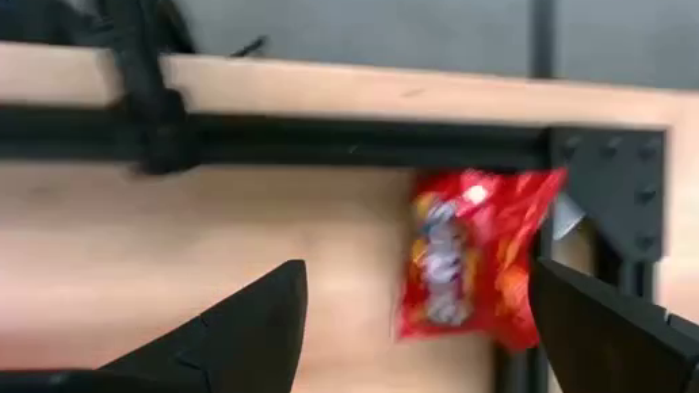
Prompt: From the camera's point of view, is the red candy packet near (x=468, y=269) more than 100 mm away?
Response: yes

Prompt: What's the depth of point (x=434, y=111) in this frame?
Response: 191 mm

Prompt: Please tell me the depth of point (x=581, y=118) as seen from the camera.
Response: 203 mm

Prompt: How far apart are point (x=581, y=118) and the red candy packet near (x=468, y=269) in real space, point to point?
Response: 96 mm

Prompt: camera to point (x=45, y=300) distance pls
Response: 180 mm

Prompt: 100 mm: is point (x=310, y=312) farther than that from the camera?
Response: yes

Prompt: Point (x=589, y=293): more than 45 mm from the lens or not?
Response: yes

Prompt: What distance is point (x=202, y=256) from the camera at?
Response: 186 mm

